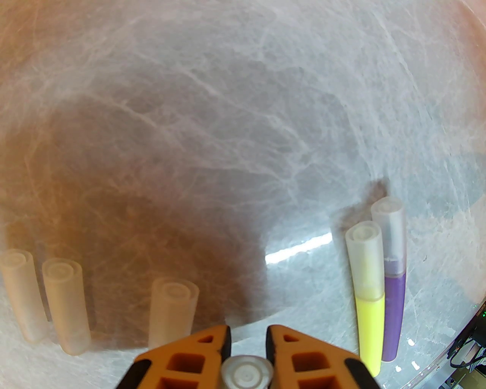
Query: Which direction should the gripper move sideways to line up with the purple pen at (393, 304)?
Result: right
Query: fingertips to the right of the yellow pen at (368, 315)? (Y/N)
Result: N.
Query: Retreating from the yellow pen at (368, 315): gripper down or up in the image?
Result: up
